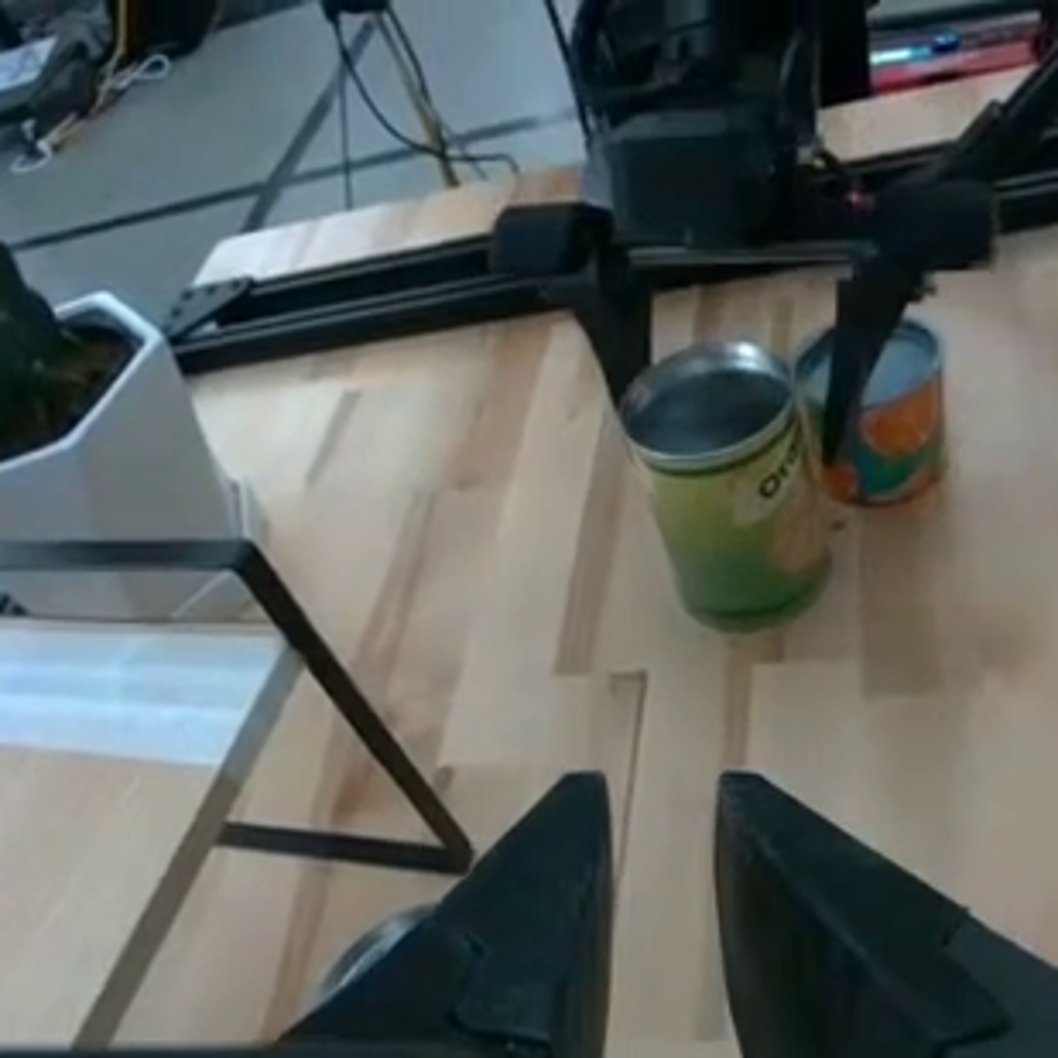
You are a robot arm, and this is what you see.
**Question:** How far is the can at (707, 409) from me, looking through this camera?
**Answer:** Around 41.6 centimetres.

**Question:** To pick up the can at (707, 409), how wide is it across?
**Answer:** The can at (707, 409): about 6.2 centimetres.

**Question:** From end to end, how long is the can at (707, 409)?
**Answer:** I make the can at (707, 409) about 11.7 centimetres.

